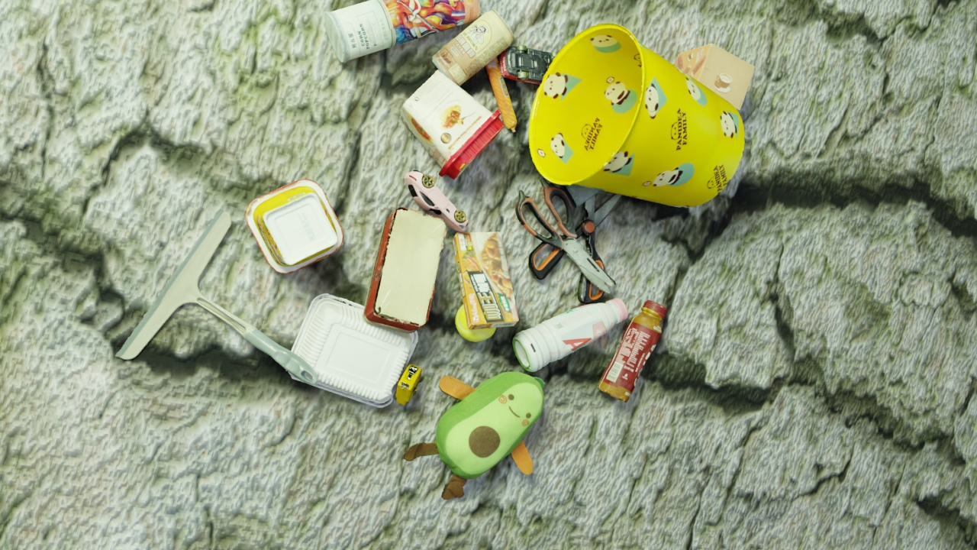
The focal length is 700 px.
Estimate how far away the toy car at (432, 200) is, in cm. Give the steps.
Edges: (409, 171), (463, 231)
Real size across the view ≈ 12.1 cm
Size in the image = √((463 - 409)² + (231 - 171)²) = 81 px
Distance = focal length · real size / size in the image = 700 · 12.1 / 81 = 104.6 cm
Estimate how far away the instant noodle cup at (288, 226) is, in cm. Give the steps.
Edges: (257, 244), (332, 208)
Real size across the view ≈ 11.3 cm
Size in the image = √((332 - 257)² + (244 - 208)²) = 83 px
Distance = focal length · real size / size in the image = 700 · 11.3 / 83 = 95.3 cm
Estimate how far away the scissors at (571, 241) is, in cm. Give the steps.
Edges: (543, 180), (586, 302)
Real size across the view ≈ 20.8 cm
Size in the image = √((586 - 543)² + (302 - 180)²) = 129 px
Distance = focal length · real size / size in the image = 700 · 20.8 / 129 = 112.9 cm
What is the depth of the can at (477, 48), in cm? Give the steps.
Edges: (441, 72), (503, 20)
Real size across the view ≈ 11.9 cm
Size in the image = √((503 - 441)² + (72 - 20)²) = 81 px
Distance = focal length · real size / size in the image = 700 · 11.9 / 81 = 102.8 cm
